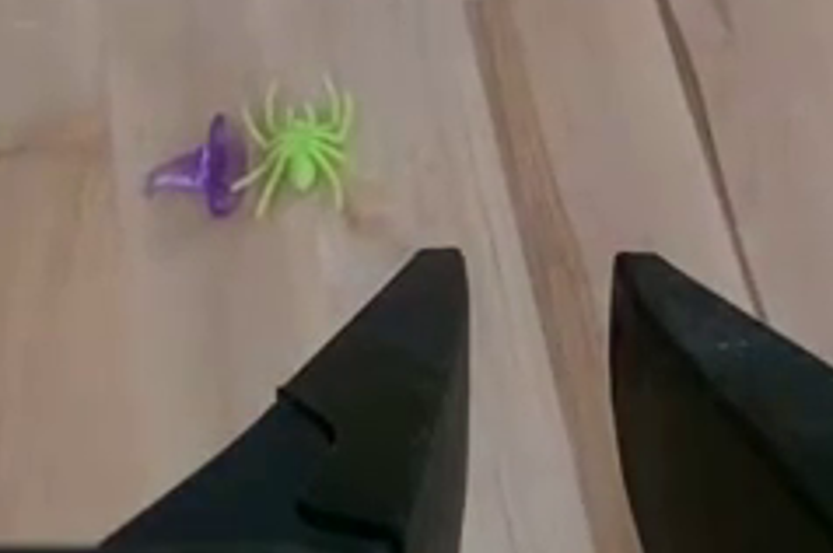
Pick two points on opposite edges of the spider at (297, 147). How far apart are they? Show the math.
Actual size ≈ 2.1 cm
Edge pixels: (257, 143), (348, 152)
Apparent size = sqrt((348 - 257)^2 + (152 - 143)^2) = 91 px
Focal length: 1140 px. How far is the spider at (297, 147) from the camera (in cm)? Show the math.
Depth = focal length * actual size / apparent size = 1140 * 2.1 / 91 = 26.3 cm
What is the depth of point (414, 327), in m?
0.087
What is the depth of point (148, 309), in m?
0.249
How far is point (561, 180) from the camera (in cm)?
25.0
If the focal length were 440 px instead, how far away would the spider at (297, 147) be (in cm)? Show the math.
Depth = focal length * actual size / apparent size = 440 * 2.1 / 91 = 10.2 cm
